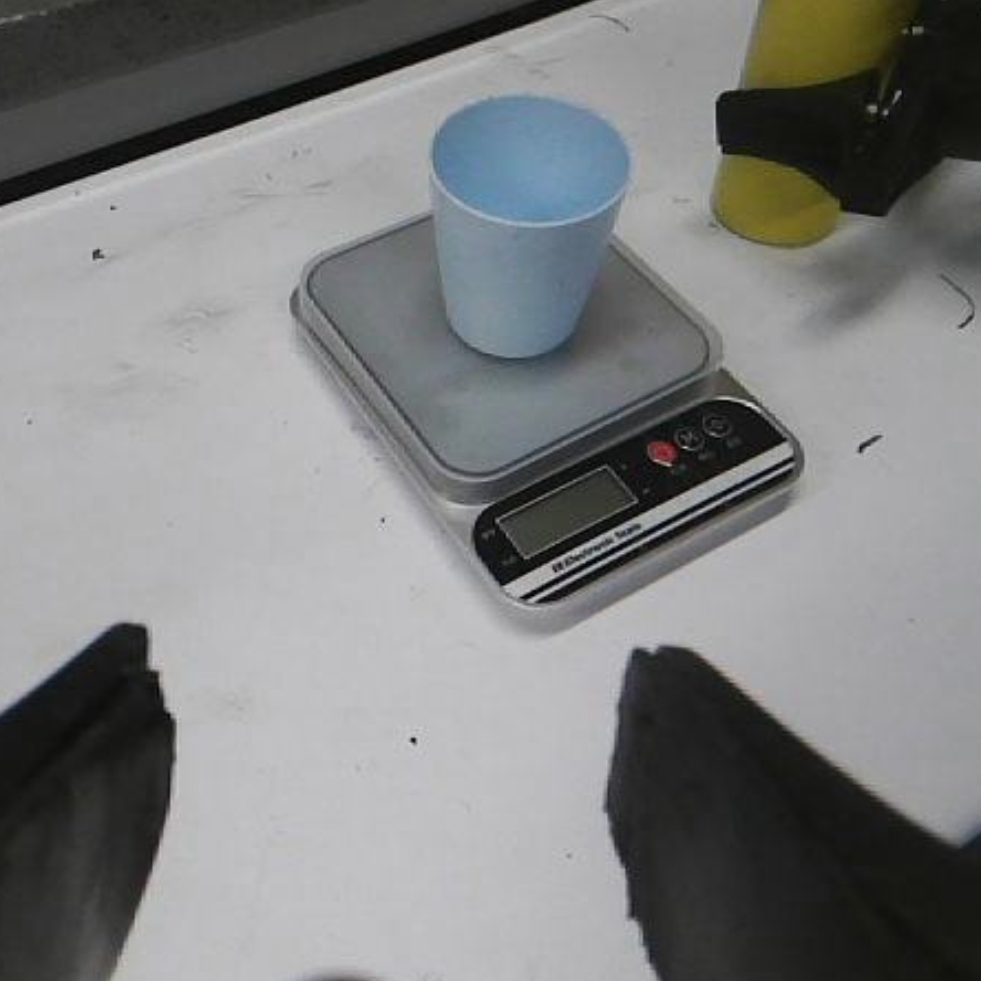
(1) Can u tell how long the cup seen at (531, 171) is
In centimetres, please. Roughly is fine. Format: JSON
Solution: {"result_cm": 10}
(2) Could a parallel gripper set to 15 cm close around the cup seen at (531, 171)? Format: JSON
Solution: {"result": true}
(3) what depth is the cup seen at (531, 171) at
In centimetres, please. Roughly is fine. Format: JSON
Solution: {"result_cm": 44}
